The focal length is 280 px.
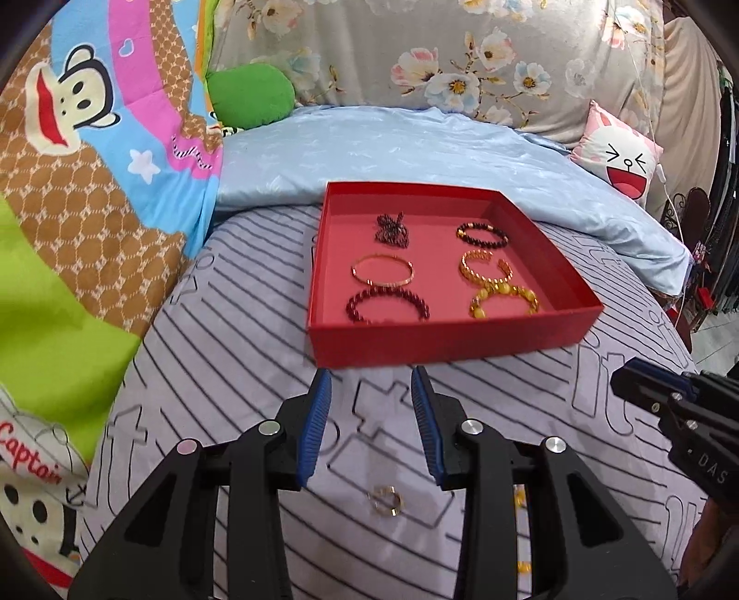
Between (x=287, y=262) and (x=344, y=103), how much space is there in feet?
3.107

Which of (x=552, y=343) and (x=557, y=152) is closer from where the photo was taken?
(x=552, y=343)

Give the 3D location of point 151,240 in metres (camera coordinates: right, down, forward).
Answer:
(-0.274, -0.074, 0.273)

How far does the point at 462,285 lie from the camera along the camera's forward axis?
0.273m

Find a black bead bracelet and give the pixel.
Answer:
(483, 234)

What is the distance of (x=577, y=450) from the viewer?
0.479 feet

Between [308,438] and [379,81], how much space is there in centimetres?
114.8

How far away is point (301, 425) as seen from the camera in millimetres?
79

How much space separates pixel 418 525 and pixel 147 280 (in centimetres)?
33.1

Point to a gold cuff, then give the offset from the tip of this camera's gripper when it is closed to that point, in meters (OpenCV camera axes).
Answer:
(485,270), offset (0.127, -0.067, 0.160)

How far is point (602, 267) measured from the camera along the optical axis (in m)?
0.322

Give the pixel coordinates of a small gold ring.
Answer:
(386, 501)

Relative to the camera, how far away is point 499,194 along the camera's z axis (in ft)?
1.157

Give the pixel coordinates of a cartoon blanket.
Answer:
(93, 185)

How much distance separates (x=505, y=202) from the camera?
0.338 m

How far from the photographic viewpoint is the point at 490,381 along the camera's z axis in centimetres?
19.4

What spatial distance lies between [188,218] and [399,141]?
47.1 cm

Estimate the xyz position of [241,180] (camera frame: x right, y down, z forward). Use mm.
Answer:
(-194, -181, 373)

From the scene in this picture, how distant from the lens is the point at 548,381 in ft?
0.629

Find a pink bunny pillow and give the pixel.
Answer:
(621, 155)

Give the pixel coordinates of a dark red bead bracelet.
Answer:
(387, 306)

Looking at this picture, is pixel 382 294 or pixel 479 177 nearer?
pixel 382 294

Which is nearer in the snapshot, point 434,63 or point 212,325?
point 212,325
